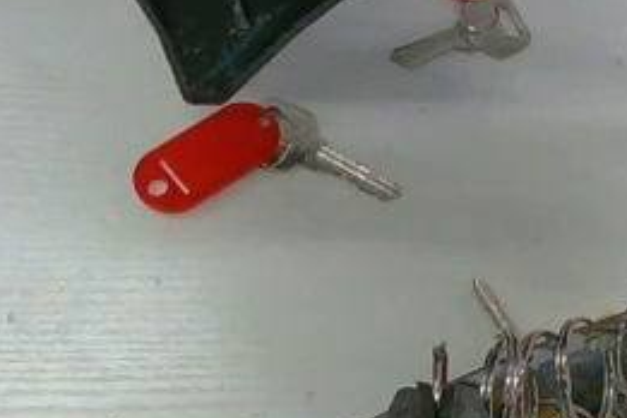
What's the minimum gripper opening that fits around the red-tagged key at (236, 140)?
2.0 centimeters

